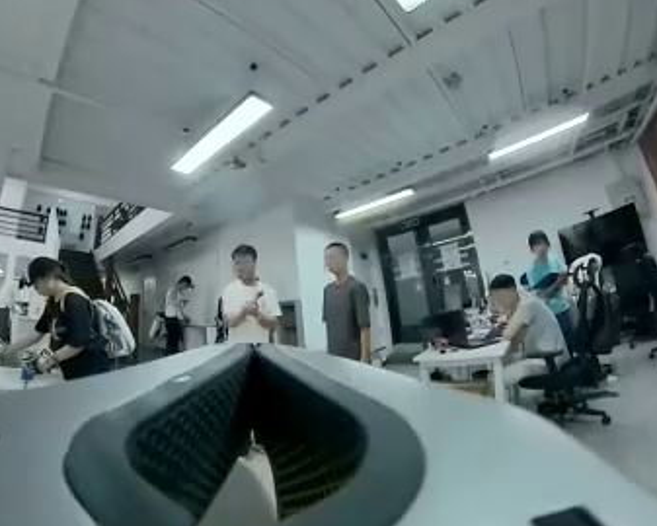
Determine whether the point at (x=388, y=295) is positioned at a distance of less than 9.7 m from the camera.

Yep.

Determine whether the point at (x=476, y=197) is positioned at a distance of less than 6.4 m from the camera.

Yep.

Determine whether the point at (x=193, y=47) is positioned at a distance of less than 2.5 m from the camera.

Yep.

